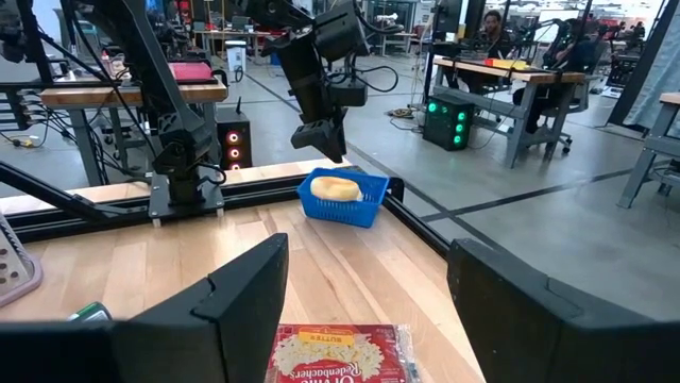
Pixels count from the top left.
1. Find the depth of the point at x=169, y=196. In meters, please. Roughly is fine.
I'd estimate 0.65 m.
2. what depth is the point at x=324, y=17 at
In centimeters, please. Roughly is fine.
48 cm.
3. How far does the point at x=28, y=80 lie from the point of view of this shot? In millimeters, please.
1695 mm or so.
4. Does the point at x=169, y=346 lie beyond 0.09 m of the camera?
No
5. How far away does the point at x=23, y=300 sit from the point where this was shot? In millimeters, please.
It's 436 mm away.
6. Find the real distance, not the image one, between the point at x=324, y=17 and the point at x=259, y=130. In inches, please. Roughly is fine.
It comes to 134 in.
